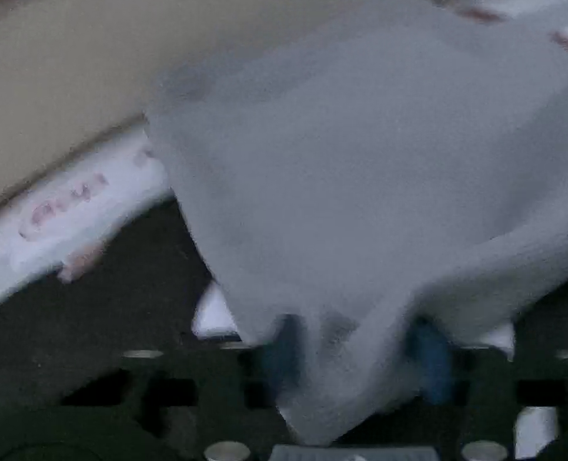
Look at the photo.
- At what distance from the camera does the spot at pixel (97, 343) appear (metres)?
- It's 0.248 metres away.
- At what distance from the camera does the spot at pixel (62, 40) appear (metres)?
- It's 0.351 metres away.
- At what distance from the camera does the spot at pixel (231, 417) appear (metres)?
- It's 0.073 metres away.
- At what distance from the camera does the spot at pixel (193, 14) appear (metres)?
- It's 0.394 metres away.
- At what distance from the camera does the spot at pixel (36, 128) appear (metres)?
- It's 0.381 metres away.
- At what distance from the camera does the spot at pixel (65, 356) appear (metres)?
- It's 0.247 metres away.
